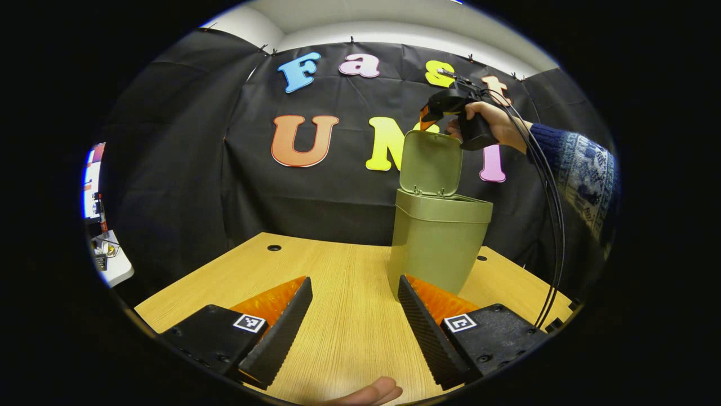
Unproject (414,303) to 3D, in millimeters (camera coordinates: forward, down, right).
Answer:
(102, 73, 38)

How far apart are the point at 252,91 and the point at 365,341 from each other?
114.3 centimetres

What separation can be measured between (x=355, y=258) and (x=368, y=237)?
7.20 inches

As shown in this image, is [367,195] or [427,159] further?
[367,195]

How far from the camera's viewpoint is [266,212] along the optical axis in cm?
70.1

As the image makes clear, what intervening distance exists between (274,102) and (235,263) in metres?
0.779

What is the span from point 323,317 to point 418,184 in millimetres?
419

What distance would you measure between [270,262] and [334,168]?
46.2cm

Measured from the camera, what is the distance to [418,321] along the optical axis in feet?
0.293

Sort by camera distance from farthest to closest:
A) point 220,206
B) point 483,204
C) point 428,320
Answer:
point 220,206 > point 483,204 > point 428,320

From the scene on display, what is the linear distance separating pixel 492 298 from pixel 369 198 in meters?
0.597

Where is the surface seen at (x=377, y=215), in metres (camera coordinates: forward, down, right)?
(0.725, 0.035, 0.076)

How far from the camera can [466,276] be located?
317 mm

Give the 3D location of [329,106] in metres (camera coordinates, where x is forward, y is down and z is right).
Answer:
(0.676, -0.509, -0.127)

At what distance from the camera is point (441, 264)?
0.307 meters

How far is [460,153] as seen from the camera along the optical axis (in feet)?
1.364

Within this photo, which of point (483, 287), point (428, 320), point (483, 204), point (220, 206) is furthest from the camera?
point (220, 206)

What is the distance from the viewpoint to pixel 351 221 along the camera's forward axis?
72.2cm

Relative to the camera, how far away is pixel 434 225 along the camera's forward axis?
290 mm

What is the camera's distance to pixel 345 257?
0.566 metres

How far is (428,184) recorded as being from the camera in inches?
17.76

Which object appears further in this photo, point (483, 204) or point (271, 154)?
point (271, 154)

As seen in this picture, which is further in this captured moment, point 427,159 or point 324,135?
point 324,135
